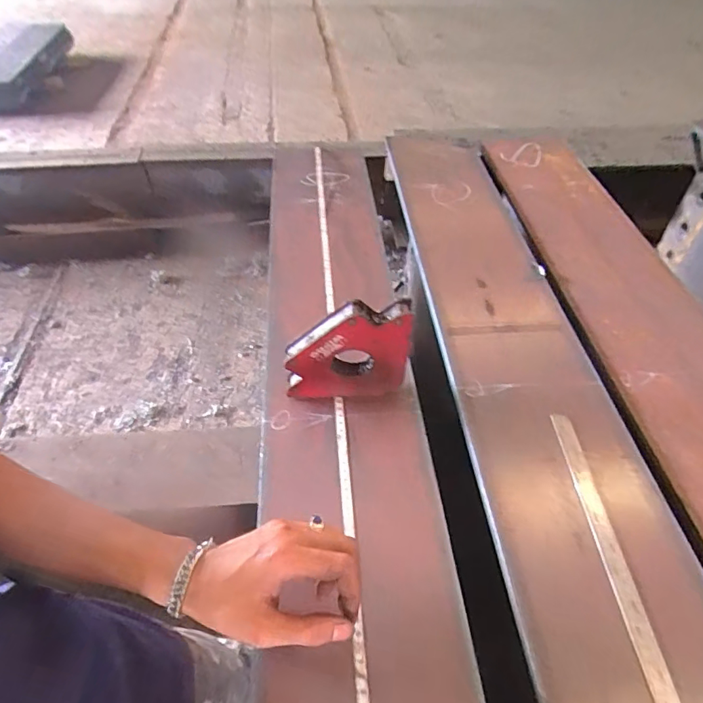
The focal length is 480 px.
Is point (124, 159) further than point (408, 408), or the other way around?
point (124, 159)

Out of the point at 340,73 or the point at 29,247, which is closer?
the point at 29,247

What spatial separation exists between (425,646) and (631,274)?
1.929 feet

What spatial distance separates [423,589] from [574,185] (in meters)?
0.780

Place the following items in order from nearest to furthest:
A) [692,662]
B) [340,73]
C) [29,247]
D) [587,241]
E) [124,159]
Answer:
[692,662] → [587,241] → [124,159] → [29,247] → [340,73]

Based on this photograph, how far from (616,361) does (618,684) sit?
0.375 metres

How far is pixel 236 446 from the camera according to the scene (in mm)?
1116

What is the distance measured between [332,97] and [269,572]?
2751 millimetres

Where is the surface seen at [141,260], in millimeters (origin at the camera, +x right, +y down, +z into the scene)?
(-868, -378, 1976)

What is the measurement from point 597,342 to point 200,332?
1538mm

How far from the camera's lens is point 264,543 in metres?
0.354

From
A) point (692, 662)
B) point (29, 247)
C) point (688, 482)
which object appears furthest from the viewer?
point (29, 247)

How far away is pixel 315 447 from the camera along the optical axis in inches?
20.68

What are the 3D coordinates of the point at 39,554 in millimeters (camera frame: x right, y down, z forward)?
(-222, 145, 340)

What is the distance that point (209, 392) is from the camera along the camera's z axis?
1.693 m

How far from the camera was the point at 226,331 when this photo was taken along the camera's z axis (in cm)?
189.5

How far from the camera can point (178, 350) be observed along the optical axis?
1788 millimetres

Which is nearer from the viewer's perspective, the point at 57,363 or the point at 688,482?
the point at 688,482

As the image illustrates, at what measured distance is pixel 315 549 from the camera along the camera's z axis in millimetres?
352

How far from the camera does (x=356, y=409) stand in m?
0.556

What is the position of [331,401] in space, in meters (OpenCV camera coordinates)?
(-0.024, 0.058, 0.562)

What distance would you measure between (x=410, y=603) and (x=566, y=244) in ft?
2.002

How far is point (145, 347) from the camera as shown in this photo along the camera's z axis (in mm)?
1788
